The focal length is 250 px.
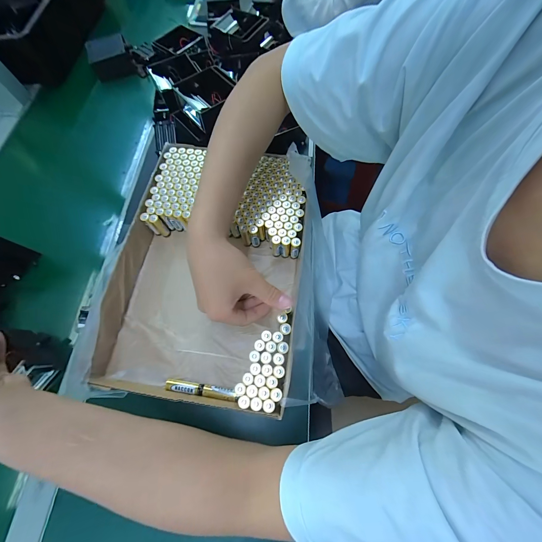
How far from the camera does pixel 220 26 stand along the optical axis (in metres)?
0.523

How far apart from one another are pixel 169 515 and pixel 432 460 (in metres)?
0.221

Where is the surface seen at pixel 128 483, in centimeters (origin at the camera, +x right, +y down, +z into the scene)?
(-12.5, 18.6, 21.6)

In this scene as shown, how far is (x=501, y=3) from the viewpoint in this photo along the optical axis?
0.161 meters

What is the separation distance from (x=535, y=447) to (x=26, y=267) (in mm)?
627

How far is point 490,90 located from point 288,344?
0.287 metres

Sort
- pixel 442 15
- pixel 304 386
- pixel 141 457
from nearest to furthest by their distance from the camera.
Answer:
pixel 442 15, pixel 141 457, pixel 304 386

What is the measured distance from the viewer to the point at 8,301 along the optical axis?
0.403 meters

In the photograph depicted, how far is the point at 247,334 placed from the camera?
0.353m

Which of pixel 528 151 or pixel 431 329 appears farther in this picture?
pixel 431 329

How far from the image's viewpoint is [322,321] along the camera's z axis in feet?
1.430

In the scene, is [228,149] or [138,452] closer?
[138,452]

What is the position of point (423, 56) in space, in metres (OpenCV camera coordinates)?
(0.126, -0.176, 0.203)

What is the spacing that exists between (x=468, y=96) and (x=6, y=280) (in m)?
0.632

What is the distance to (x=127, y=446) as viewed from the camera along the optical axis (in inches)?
9.26

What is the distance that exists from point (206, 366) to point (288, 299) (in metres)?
0.154

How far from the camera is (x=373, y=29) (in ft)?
0.727

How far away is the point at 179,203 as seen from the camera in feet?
1.251

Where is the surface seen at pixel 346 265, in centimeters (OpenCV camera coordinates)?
(13.6, -1.0, 44.4)

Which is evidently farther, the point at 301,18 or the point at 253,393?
the point at 301,18

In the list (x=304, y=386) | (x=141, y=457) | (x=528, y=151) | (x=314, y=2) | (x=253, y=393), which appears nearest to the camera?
(x=528, y=151)

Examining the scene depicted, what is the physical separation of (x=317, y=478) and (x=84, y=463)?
201mm

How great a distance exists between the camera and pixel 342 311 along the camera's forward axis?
17.30 inches
